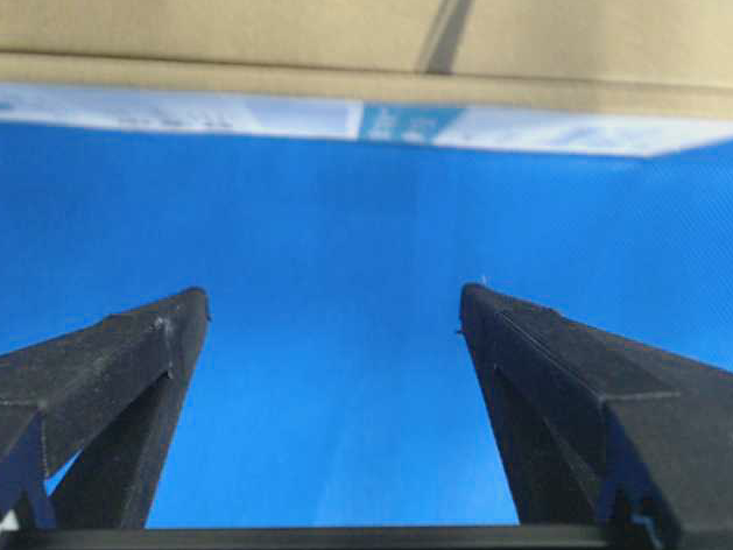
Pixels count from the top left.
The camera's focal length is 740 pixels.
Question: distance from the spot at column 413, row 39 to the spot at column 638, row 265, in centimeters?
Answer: 11.7

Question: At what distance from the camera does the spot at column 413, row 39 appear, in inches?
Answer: 5.8

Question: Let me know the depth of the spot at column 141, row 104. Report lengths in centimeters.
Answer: 17.5

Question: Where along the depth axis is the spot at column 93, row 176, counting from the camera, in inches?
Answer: 8.7

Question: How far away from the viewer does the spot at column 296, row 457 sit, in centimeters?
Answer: 22.8

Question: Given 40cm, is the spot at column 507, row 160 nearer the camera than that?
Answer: Yes.

